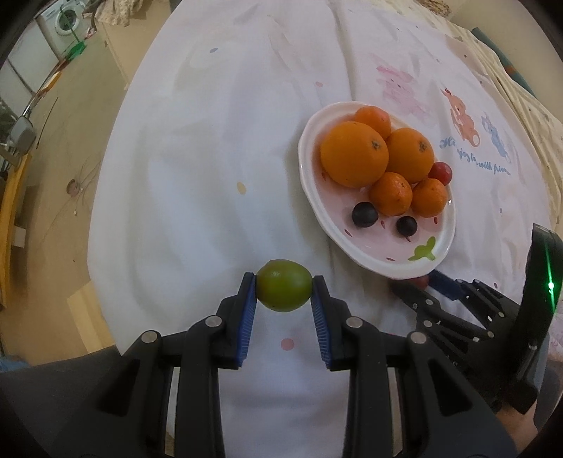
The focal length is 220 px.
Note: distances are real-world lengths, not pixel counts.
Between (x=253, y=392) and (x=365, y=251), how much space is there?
0.148 meters

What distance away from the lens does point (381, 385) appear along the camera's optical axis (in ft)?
0.150

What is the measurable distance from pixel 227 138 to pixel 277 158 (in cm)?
4.6

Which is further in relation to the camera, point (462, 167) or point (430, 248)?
point (462, 167)

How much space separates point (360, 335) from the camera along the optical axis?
0.226ft

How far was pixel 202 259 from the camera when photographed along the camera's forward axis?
0.479 feet

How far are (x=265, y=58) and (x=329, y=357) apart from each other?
0.295m

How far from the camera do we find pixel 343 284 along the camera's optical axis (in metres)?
0.175

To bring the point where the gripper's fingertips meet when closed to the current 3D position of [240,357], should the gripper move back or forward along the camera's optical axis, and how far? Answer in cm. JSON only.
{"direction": "back", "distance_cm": 6.4}

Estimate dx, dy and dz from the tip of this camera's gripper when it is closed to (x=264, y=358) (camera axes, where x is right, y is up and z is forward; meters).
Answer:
(-0.014, -0.066, 0.012)

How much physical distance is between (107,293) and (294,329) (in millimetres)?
171

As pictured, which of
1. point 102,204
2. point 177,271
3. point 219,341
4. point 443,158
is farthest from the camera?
point 443,158

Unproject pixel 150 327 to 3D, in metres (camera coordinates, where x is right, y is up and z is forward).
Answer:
(-0.100, -0.076, 0.128)

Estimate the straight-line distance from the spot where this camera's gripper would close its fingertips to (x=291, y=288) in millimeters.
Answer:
22

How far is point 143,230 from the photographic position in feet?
0.461

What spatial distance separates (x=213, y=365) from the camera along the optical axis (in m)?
0.060

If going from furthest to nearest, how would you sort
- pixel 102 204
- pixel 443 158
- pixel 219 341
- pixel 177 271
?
pixel 443 158 > pixel 102 204 > pixel 177 271 > pixel 219 341

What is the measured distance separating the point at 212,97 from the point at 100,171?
5.73 inches

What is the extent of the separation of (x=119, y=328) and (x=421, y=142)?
0.335 m

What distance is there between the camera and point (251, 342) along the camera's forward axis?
145 mm

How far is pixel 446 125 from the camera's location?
0.248 metres

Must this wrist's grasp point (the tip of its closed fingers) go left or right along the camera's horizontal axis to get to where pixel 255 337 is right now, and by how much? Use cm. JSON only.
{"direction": "left", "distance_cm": 2.0}

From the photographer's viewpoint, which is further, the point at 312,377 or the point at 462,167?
the point at 462,167

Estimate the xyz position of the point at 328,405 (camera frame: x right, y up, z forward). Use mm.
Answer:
(40, -155, 137)

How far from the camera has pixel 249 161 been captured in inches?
6.80

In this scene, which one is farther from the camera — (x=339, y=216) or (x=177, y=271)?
(x=339, y=216)

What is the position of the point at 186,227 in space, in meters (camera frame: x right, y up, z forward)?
(-0.070, -0.001, 0.147)
